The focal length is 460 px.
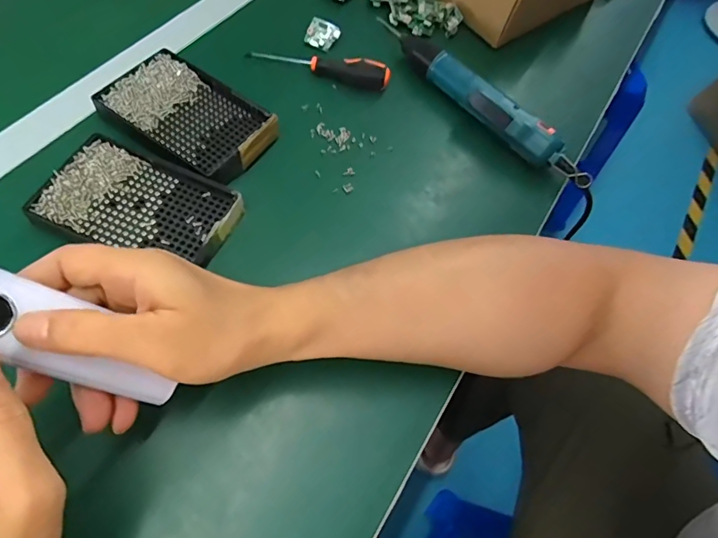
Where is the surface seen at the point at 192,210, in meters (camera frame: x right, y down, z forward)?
(-0.134, -0.047, 0.363)

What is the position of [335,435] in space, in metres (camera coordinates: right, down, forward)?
(-0.017, 0.116, 0.319)

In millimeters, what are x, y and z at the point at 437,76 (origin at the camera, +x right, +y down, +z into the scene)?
(81, -200, 473)

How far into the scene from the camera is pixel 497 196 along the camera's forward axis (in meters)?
0.451

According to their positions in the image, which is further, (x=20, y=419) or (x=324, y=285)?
(x=324, y=285)

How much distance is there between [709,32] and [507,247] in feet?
8.811

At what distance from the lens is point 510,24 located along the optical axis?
0.493m

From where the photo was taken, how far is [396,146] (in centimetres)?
43.8

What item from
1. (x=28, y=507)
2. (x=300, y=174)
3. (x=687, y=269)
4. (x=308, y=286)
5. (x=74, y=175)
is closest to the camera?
(x=28, y=507)

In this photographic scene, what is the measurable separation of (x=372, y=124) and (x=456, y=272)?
21.4 cm

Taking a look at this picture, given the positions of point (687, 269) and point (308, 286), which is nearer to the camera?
point (308, 286)

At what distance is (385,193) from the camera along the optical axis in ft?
1.363

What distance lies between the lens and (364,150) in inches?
17.02

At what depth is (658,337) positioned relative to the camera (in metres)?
0.307

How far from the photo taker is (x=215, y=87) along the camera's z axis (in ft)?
1.372

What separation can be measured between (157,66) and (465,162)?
30.4 cm

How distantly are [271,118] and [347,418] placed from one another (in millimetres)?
260

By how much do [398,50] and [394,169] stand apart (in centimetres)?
15.5

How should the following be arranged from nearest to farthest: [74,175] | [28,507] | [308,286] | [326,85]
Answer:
[28,507], [308,286], [74,175], [326,85]

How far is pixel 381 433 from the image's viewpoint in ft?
1.064

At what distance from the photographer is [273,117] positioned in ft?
1.314

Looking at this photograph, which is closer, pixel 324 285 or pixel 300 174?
pixel 324 285

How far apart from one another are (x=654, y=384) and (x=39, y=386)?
0.367m
